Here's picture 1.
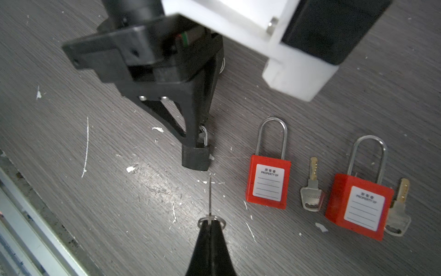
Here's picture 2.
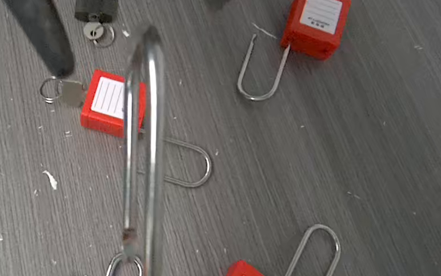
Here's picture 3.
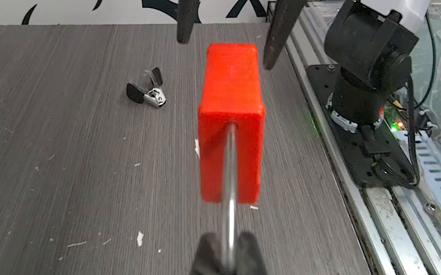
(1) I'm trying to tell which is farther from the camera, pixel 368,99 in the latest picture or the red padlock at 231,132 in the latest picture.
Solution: Pixel 368,99 in the latest picture
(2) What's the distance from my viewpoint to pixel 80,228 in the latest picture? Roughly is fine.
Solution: About 36 centimetres
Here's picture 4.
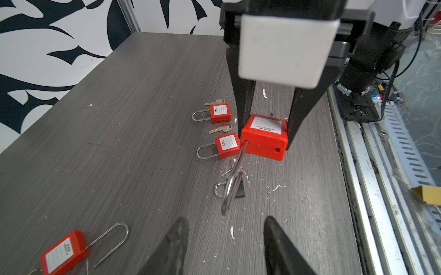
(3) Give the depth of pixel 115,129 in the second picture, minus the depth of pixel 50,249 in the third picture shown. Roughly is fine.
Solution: -7 centimetres
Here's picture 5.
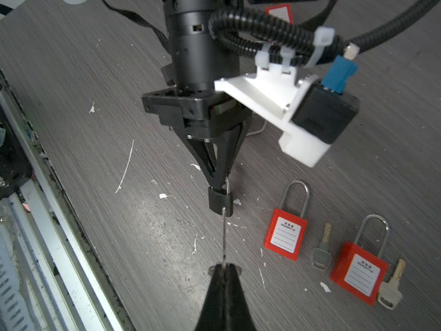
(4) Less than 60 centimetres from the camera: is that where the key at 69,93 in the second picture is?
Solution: Yes
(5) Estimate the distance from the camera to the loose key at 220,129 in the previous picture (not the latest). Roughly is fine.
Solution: About 38 centimetres
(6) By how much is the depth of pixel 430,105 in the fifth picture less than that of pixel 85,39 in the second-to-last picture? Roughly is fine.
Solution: 31 centimetres
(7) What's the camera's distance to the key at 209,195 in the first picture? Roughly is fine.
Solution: About 18 centimetres
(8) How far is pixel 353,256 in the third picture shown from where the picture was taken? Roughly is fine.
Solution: About 35 centimetres
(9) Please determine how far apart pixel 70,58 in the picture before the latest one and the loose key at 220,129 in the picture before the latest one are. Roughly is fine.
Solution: About 53 centimetres
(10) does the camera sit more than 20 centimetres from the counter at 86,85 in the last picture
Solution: Yes
